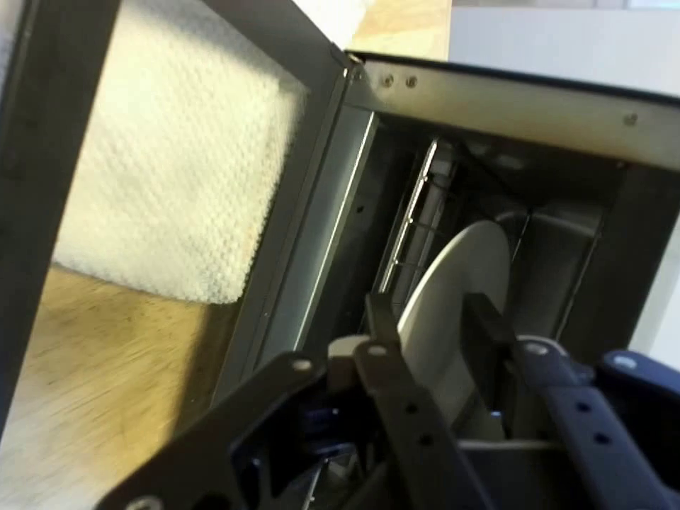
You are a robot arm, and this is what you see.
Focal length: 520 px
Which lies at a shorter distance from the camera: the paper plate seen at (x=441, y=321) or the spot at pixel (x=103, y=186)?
The spot at pixel (x=103, y=186)

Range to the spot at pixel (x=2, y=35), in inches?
Roughly 6.4 in

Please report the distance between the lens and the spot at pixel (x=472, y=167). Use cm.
Roughly 36.1 cm

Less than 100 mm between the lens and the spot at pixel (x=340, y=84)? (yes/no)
No

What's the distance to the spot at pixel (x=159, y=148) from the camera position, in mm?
Roughly 229 mm

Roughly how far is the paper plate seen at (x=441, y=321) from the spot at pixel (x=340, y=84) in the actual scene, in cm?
Roughly 16.2 cm

